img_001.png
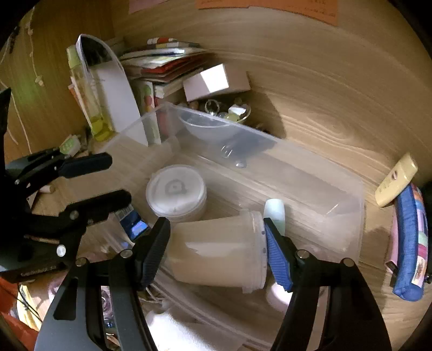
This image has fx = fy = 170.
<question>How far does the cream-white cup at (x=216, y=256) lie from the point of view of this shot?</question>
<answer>9.8 cm</answer>
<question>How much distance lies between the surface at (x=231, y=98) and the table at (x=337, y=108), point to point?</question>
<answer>16.0 cm</answer>
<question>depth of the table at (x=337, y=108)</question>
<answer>17.2 cm</answer>
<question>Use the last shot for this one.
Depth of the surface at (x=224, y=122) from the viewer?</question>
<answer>16.9 cm</answer>
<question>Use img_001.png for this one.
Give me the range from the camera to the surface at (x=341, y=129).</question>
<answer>18.7 cm</answer>
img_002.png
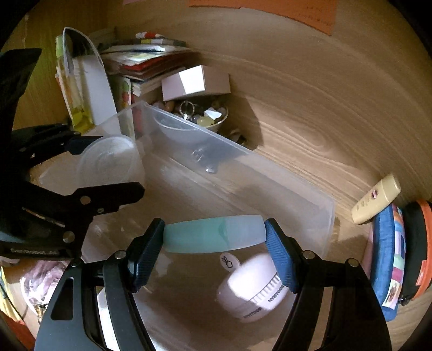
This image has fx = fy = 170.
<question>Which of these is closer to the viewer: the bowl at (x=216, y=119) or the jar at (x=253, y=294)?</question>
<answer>the jar</answer>
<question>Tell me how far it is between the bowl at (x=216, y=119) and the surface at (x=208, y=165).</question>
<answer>6.1 cm</answer>
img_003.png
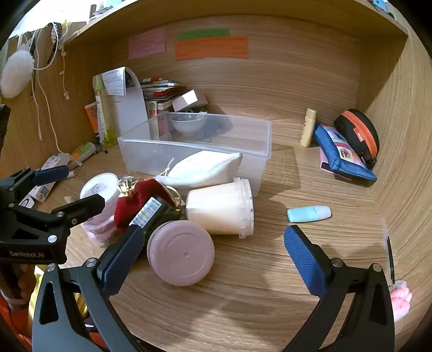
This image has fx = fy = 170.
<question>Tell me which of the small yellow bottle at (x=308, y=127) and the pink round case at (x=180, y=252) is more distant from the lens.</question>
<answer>the small yellow bottle</answer>
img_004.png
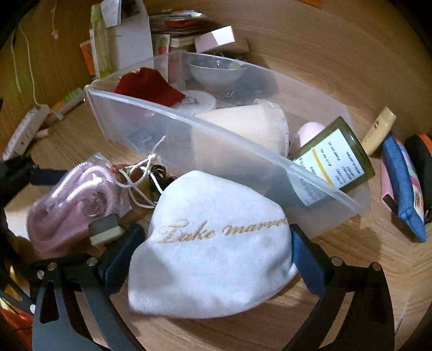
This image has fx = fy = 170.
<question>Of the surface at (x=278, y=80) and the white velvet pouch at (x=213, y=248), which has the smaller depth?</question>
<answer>the white velvet pouch at (x=213, y=248)</answer>
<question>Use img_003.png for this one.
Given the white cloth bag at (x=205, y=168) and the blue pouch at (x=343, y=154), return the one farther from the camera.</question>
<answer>the blue pouch</answer>
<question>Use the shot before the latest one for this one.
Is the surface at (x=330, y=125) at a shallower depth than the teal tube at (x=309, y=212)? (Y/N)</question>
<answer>N</answer>
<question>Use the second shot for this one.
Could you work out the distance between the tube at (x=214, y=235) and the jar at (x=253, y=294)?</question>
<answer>4.8 cm</answer>
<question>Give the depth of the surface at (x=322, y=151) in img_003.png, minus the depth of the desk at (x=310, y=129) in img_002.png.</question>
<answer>12.5 cm</answer>
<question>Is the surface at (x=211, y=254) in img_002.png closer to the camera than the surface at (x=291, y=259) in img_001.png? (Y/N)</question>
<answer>N</answer>
